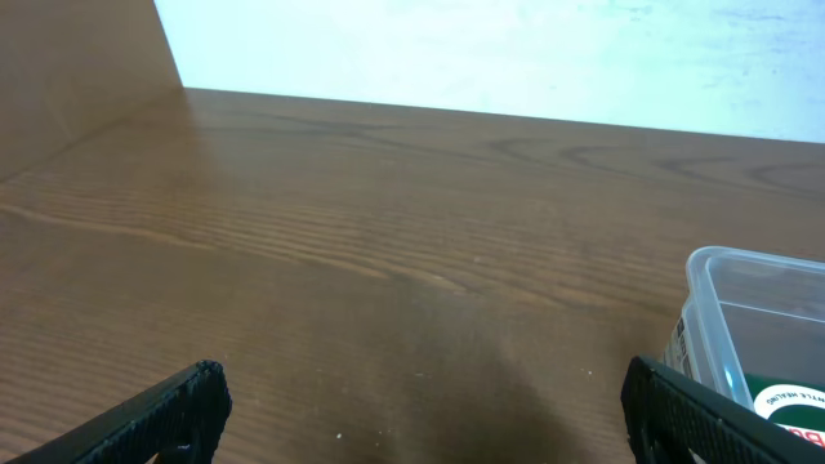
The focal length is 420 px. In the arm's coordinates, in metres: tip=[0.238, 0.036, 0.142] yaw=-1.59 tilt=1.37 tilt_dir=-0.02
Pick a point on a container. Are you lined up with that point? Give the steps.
Container: at (754, 330)
Spot straight below the gripper: below the picture
Error right in the picture ~ 0.195 m
Error up in the picture ~ 0.099 m
Picture right, in the arm's axes = (cos(yaw), sin(yaw)) = (cos(-1.59), sin(-1.59)) = (-0.019, -1.000)
Picture up, in the arm's axes = (-sin(yaw), cos(yaw)) = (1.000, -0.019)
Move = error right * picture right + error up * picture up = 0.195 * (-0.019, -1.000) + 0.099 * (1.000, -0.019) = (0.095, -0.197) m
Goal = tip + move = (0.238, 0.036) + (0.095, -0.197) = (0.333, -0.161) m
Length of the move = sqrt(0.095**2 + (-0.197)**2) = 0.219 m
Lined up (within 0.02 m)? 0.219 >= 0.02, so no
